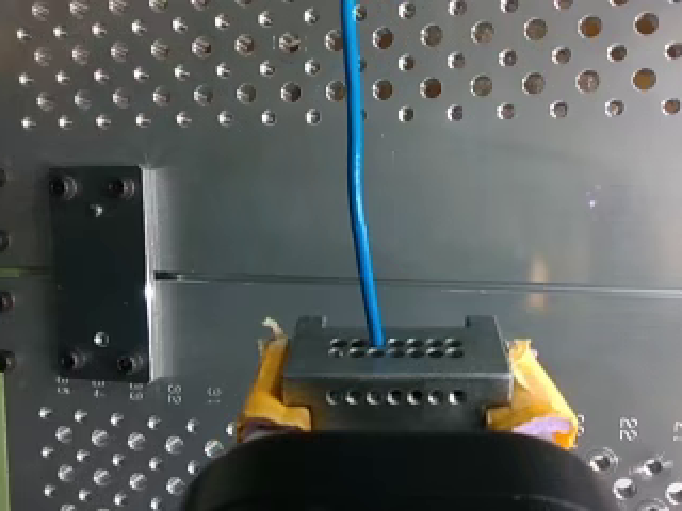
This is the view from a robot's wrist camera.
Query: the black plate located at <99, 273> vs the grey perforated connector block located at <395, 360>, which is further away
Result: black plate
